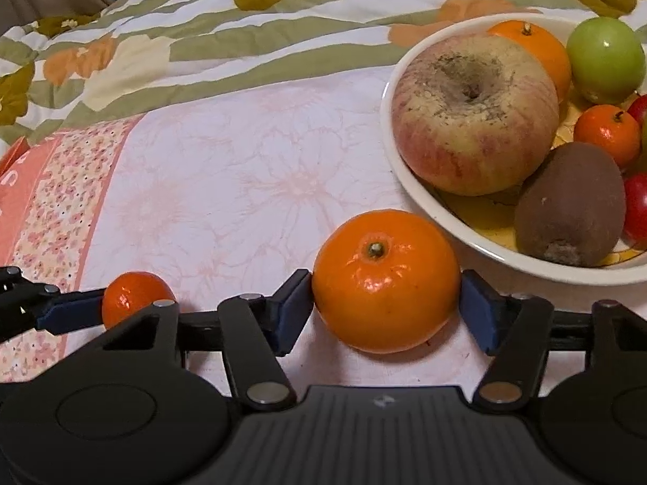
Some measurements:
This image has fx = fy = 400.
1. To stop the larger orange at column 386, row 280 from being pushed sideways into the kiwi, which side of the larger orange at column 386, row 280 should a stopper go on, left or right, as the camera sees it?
right
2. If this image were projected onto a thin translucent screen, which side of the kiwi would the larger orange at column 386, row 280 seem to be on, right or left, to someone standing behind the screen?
right
